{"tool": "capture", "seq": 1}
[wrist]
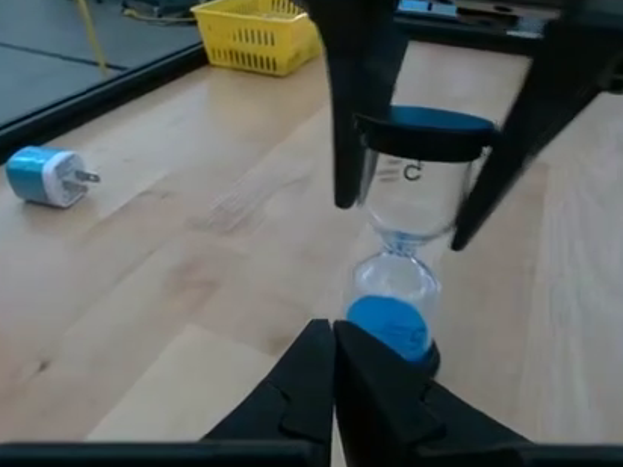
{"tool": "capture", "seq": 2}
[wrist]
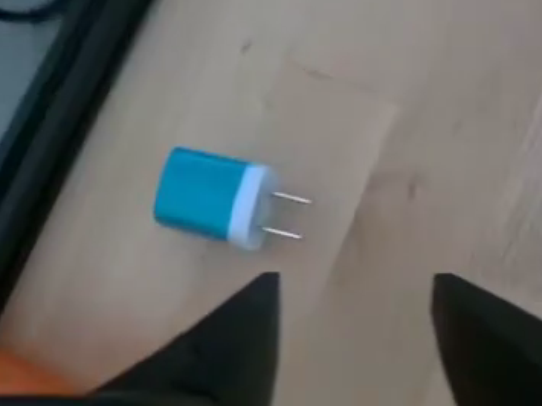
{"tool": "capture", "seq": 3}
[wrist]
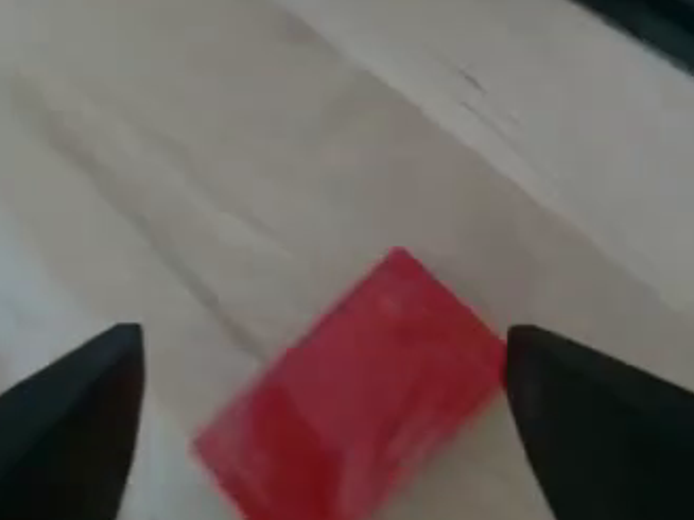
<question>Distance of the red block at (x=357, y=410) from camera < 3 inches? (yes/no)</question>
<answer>No.</answer>
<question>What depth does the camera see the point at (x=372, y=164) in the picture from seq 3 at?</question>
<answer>6.5 inches.</answer>
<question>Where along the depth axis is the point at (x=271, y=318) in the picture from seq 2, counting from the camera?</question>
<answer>3.5 inches.</answer>
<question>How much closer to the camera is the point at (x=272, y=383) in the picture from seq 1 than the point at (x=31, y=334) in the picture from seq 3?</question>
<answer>3.7 inches.</answer>
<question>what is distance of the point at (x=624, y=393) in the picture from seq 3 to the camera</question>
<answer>3.3 inches.</answer>
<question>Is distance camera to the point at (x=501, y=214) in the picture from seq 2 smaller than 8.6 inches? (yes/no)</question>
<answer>Yes.</answer>
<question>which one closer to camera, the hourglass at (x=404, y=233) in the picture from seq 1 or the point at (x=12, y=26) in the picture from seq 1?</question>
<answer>The hourglass at (x=404, y=233) in the picture from seq 1.</answer>
